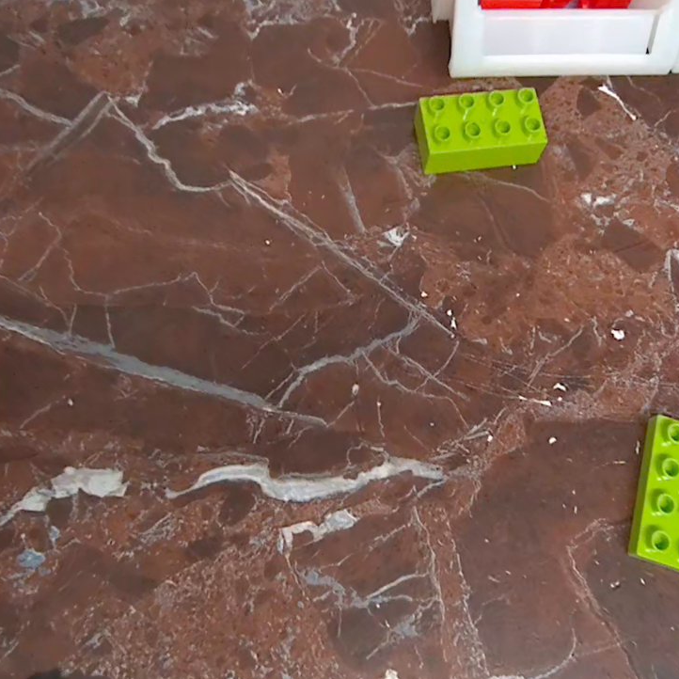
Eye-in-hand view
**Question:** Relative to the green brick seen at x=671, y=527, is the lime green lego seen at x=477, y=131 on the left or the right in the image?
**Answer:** Left

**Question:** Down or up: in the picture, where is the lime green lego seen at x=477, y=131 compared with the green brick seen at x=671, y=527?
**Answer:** Up

